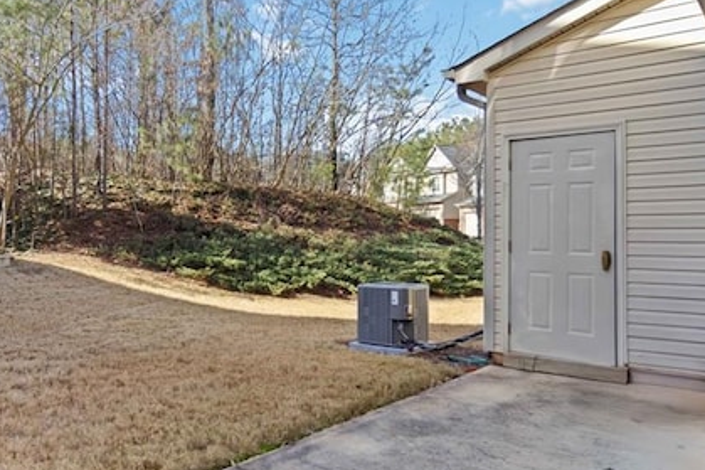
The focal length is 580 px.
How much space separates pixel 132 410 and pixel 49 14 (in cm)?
757

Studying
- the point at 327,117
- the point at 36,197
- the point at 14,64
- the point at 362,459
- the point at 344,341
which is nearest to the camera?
the point at 362,459

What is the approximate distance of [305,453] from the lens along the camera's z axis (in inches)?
116

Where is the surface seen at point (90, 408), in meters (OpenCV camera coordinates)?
(-1.68, 1.11, 3.50)

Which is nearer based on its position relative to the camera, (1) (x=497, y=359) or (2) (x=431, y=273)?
(1) (x=497, y=359)

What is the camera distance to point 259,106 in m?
13.8

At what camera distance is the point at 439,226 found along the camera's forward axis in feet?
53.0

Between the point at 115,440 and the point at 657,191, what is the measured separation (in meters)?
4.13

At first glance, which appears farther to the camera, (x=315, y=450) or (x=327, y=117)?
(x=327, y=117)

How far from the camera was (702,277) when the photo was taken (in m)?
4.41

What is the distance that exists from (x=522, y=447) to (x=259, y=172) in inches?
471

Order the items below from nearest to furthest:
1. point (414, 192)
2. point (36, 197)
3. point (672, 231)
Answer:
point (672, 231)
point (36, 197)
point (414, 192)

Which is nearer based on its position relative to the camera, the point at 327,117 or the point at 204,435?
the point at 204,435

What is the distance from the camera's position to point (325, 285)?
10.5 meters

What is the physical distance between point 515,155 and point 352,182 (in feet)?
36.2

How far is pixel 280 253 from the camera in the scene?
10.7 meters

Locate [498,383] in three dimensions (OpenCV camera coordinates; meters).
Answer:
(1.12, 1.15, 4.59)

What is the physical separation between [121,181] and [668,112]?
34.2 feet

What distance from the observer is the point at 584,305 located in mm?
4833

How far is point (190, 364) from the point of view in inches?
188

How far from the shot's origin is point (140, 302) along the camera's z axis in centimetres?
752

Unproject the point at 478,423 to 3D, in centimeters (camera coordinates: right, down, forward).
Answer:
(76, 115, 357)

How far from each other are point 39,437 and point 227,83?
1110 centimetres
